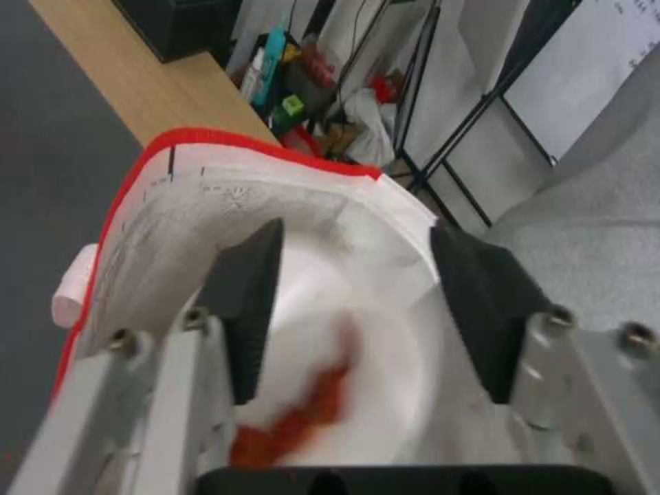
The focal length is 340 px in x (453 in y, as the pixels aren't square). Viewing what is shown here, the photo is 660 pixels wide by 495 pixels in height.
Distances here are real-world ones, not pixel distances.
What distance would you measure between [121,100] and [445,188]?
100.27 inches

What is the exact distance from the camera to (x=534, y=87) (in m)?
2.03

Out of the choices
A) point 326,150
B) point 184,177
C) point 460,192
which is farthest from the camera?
point 460,192

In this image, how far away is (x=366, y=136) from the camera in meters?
1.94

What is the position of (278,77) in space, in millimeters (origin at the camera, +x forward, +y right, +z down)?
(1063, -168, -405)

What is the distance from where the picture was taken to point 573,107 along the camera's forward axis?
196.2 centimetres

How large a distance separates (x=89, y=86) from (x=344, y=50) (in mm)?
1226

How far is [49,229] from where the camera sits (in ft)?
1.22

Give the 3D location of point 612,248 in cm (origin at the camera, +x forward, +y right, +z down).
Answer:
(54.4, 46.4, 0.3)

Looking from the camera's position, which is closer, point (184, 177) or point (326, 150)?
point (184, 177)

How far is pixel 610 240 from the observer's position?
0.55 meters

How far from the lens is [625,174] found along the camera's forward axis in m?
0.54

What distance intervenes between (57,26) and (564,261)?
2.817ft

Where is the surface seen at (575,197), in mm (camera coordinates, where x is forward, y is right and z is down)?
(607, 447, -67)

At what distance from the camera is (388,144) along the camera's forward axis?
1.94m

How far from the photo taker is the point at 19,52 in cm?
43.6

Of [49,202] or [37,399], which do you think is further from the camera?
[49,202]

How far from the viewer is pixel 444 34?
7.784 ft

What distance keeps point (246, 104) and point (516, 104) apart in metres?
2.02

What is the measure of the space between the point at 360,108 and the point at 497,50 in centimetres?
81.8

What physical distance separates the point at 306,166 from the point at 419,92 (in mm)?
2627

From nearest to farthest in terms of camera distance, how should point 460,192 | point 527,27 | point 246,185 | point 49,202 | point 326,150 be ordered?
point 246,185 → point 49,202 → point 527,27 → point 326,150 → point 460,192

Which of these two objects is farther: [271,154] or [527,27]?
[527,27]
